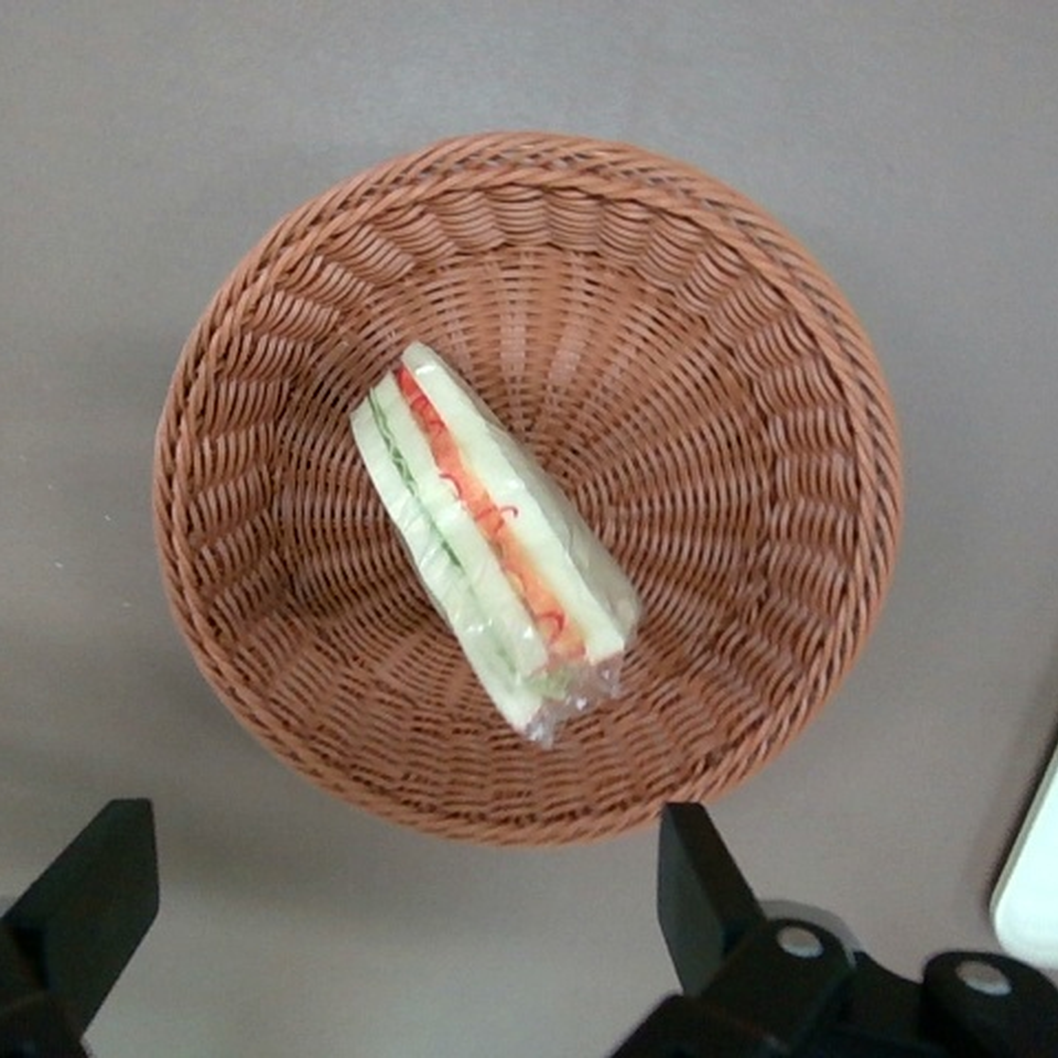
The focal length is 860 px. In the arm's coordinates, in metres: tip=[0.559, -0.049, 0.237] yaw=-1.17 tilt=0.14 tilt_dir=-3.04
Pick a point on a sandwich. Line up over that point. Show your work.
Sandwich: pixel (492, 536)
Where the gripper would land: (457, 571)
Error right in the picture ≈ 0.012 m
Error up in the picture ≈ 0.012 m
Picture right, in the arm's axes = (cos(yaw), sin(yaw)) = (cos(-1.17), sin(-1.17)) = (0.390, -0.921)
Picture up, in the arm's axes = (-sin(yaw), cos(yaw)) = (0.921, 0.390)
Move = error right × picture right + error up × picture up = 0.012 × (0.390, -0.921) + 0.012 × (0.921, 0.390) = (0.016, -0.006) m
Target = tip + move = (0.559, -0.049) + (0.016, -0.006) = (0.575, -0.055) m
Length of the move = √(0.016² + (-0.006)²) = 0.017 m
Lined up before the move (within 0.02 m)? 0.017 < 0.02, so yes
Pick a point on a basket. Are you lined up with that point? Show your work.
Basket: pixel (737, 441)
Where the gripper would land: (457, 571)
Error right in the picture ≈ 0.115 m
Error up in the picture ≈ 0.030 m
Picture right, in the arm's axes = (cos(yaw), sin(yaw)) = (cos(-1.17), sin(-1.17)) = (0.390, -0.921)
Picture up, in the arm's axes = (-sin(yaw), cos(yaw)) = (0.921, 0.390)
Move = error right × picture right + error up × picture up = 0.115 × (0.390, -0.921) + 0.030 × (0.921, 0.390) = (0.072, -0.094) m
Target = tip + move = (0.559, -0.049) + (0.072, -0.094) = (0.631, -0.143) m
Length of the move = √(0.072² + (-0.094)²) = 0.118 m
Lined up (within 0.02 m)? 0.118 ≥ 0.02, so no
